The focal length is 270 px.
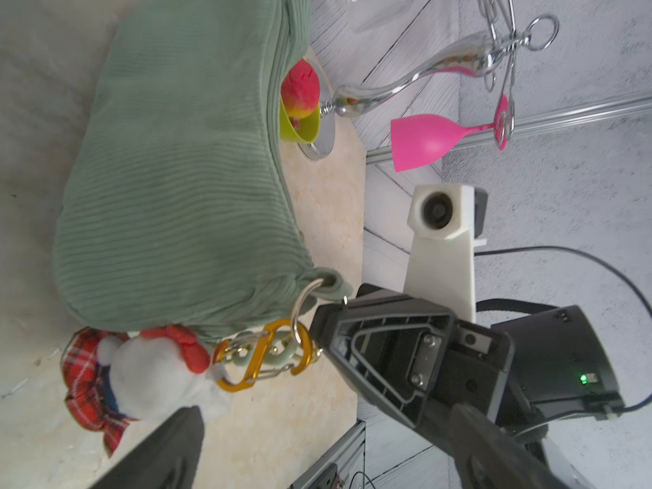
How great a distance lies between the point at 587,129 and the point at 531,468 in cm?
88.6

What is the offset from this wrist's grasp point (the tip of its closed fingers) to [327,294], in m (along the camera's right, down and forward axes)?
(0.003, -0.035, 0.026)

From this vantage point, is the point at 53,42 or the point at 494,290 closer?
the point at 53,42

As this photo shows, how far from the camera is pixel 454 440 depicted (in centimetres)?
8.5

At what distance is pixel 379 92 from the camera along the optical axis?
0.43 metres

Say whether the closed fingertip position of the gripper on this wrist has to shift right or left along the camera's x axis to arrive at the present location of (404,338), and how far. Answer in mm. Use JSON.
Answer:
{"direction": "right", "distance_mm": 45}

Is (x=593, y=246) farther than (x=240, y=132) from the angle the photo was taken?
Yes

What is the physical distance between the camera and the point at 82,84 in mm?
192

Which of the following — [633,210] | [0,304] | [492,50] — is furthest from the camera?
[633,210]

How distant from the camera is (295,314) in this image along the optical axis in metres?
0.11

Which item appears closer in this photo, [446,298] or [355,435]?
[446,298]

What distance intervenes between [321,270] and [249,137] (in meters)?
0.08

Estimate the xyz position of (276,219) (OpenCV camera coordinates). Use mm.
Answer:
(-24, -11, 133)

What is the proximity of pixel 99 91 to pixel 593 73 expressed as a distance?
33.21 inches

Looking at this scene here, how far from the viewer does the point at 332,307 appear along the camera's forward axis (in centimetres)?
12.6

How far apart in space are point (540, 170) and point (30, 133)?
0.88 meters

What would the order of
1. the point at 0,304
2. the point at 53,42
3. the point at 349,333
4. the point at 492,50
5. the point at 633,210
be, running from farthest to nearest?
the point at 633,210, the point at 492,50, the point at 53,42, the point at 0,304, the point at 349,333

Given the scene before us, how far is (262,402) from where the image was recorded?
1.147ft

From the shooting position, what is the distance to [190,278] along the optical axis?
12.9cm

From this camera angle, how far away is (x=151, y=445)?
69 millimetres

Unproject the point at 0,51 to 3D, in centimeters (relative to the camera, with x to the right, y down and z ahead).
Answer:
(-18.6, -10.3, 15.7)

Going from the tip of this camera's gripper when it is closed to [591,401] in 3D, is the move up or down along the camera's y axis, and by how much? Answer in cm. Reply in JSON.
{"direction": "down", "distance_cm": 4.3}

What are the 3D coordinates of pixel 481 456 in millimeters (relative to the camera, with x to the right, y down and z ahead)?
(41, 52, 71)

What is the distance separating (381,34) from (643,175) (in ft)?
2.06

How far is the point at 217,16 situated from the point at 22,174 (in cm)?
15.5

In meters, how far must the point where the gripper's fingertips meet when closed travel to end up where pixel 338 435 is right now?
0.59

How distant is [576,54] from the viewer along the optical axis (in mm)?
560
